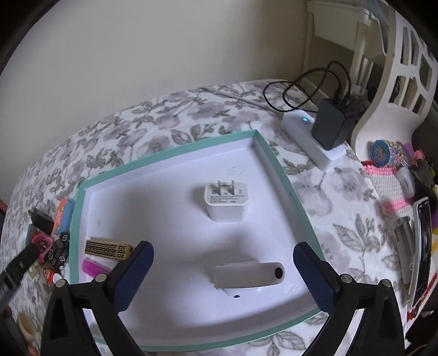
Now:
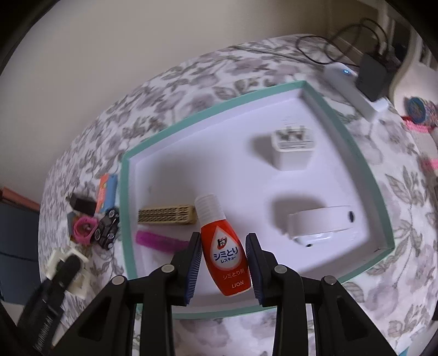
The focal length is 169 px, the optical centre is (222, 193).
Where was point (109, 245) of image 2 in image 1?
[61, 267]
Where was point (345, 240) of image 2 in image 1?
[279, 292]
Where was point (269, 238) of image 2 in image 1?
[195, 286]
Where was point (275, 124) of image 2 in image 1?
[219, 174]
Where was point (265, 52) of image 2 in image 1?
[230, 97]
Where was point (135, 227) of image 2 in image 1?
[83, 256]
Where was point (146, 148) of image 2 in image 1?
[100, 182]
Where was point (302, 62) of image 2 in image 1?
[263, 109]
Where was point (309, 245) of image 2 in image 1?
[237, 296]
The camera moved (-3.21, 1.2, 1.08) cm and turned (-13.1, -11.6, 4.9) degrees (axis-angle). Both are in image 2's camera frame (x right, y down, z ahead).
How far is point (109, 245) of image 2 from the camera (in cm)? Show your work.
Same point in image 1: (61, 267)
Lens distortion: too large to triangulate
Depth ~ 21.6 cm
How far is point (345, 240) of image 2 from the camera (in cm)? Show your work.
Same point in image 1: (279, 292)
Lens distortion: too large to triangulate
Depth ~ 13.3 cm
